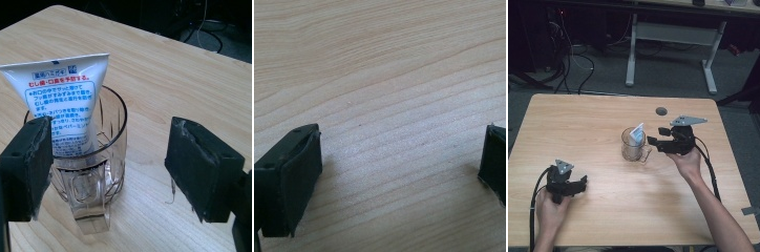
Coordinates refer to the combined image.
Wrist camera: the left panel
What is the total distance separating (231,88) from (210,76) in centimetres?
3.6

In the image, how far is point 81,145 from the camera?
14.6cm

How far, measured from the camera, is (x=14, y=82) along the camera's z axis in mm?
123

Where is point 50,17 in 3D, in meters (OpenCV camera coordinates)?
(-0.175, -0.254, 0.511)

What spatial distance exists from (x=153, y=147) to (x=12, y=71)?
186 millimetres

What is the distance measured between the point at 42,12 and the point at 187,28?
142.5 centimetres

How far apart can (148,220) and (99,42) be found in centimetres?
33.3

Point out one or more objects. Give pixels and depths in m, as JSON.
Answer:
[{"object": "tube", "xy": [64, 99], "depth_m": 0.132}, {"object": "mug", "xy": [92, 173], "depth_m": 0.158}]

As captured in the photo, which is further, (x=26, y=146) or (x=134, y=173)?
(x=134, y=173)

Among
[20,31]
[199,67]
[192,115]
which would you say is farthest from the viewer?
[20,31]

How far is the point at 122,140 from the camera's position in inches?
6.38

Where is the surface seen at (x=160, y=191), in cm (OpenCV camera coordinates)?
(3.3, 6.6, 23.6)

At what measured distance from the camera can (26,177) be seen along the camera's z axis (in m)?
0.068

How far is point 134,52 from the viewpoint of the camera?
0.402 m

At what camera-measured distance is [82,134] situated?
0.465 ft

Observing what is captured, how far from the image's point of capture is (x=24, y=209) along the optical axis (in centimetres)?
7.1

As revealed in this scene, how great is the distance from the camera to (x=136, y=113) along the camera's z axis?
1.002 feet

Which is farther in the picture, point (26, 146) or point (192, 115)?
point (192, 115)
